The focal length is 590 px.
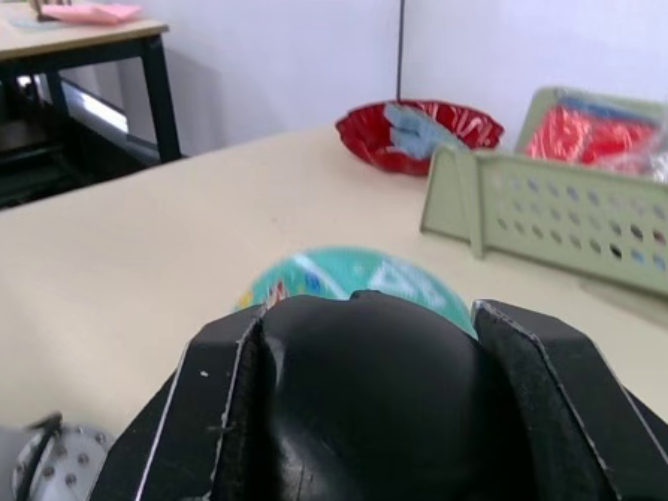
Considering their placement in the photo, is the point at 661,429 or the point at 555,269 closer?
the point at 661,429

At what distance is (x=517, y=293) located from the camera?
551mm

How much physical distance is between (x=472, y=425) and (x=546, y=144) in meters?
0.690

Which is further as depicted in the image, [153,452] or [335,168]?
[335,168]

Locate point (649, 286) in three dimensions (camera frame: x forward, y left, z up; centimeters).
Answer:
(52.5, -28.1, -3.2)

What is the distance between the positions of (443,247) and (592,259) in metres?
0.148

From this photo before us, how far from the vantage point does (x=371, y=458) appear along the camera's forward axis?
6.6 cm

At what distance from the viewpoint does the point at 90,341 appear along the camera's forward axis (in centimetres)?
50.5

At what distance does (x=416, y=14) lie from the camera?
1025mm

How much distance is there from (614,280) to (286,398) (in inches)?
22.23

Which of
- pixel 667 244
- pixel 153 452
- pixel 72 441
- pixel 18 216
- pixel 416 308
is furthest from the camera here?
pixel 18 216

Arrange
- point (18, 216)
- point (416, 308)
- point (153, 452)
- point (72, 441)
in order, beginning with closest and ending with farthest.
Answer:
point (153, 452)
point (416, 308)
point (72, 441)
point (18, 216)

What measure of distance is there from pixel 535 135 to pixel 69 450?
0.624 meters

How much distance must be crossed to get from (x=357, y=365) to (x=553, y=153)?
67.7 centimetres

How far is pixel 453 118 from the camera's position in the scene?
87.6cm

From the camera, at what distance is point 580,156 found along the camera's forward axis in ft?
2.190

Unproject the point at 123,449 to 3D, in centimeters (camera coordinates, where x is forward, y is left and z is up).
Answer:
(6.1, 2.3, -2.1)

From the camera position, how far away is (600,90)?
0.810 meters

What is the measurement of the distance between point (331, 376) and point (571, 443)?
0.093 ft

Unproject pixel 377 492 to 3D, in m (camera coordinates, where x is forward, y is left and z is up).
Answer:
(0.064, -0.005, -0.027)

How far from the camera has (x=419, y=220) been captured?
2.242ft

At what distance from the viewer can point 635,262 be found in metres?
0.526

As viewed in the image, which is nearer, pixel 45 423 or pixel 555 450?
pixel 555 450
